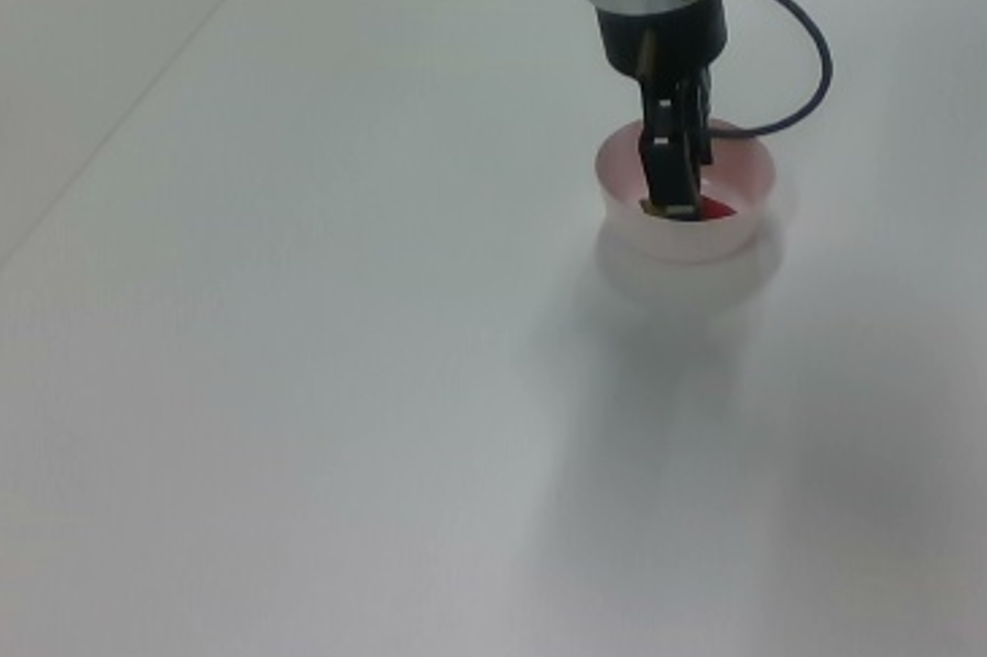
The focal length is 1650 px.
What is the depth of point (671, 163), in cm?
96.8
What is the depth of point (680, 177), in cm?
97.4
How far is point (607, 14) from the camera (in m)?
0.962
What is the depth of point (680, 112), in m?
0.975
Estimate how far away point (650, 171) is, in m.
0.975
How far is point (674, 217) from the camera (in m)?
1.024
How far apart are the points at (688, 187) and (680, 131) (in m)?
0.037
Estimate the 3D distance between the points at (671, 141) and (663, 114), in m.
0.024
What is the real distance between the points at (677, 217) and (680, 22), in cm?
14.3
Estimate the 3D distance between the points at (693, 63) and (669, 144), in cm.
4.9
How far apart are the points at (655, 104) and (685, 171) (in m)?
0.044
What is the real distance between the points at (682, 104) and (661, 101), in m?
0.013
